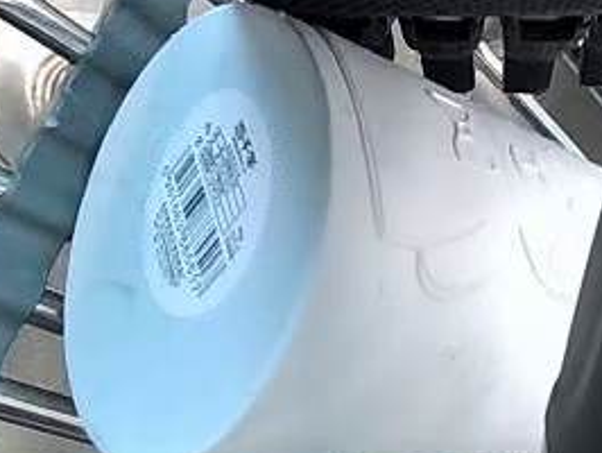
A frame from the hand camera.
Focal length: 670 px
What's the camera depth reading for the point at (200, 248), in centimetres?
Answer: 9.8
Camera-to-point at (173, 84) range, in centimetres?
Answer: 11.3
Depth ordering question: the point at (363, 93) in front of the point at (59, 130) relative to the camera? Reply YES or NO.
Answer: YES
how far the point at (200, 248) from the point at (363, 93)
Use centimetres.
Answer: 3.1
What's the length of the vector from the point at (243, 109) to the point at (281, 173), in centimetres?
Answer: 1.4
